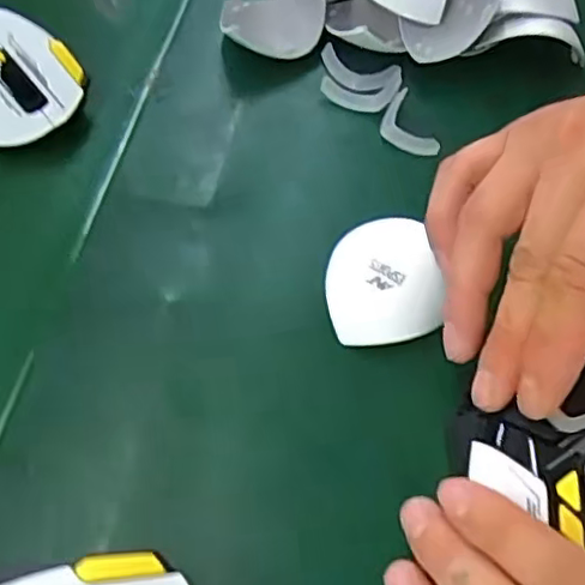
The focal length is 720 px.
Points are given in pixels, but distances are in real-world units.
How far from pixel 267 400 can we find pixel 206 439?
0.029 metres

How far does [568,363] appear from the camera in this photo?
0.775ft

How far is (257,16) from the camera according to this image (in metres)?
0.404

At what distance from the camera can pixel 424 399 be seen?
29.3 centimetres

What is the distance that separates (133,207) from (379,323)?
5.39 inches

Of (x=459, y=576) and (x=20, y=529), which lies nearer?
(x=459, y=576)

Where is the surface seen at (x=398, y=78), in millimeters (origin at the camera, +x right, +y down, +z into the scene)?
(59, -120, 391)

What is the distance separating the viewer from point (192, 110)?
0.380 metres

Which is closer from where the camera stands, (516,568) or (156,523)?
(516,568)

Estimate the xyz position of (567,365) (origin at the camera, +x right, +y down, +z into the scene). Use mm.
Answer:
(91, 24, 236)

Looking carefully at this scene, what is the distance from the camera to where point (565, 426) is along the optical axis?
248mm

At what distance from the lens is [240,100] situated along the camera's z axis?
0.388 metres

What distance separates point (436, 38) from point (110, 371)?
0.828ft

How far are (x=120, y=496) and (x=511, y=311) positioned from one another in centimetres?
15.8

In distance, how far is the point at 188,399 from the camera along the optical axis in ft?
0.970

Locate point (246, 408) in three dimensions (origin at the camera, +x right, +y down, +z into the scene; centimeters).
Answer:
(-1.8, 4.6, 29.4)

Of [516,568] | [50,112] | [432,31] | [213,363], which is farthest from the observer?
[432,31]

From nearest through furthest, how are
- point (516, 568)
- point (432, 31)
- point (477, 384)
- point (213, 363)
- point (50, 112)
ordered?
point (516, 568) < point (477, 384) < point (213, 363) < point (50, 112) < point (432, 31)

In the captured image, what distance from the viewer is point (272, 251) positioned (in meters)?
0.345

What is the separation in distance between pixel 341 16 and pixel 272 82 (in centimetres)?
6.6

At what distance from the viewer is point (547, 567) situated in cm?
22.2

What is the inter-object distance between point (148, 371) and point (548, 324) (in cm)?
16.0

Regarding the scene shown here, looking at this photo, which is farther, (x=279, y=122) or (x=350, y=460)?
(x=279, y=122)
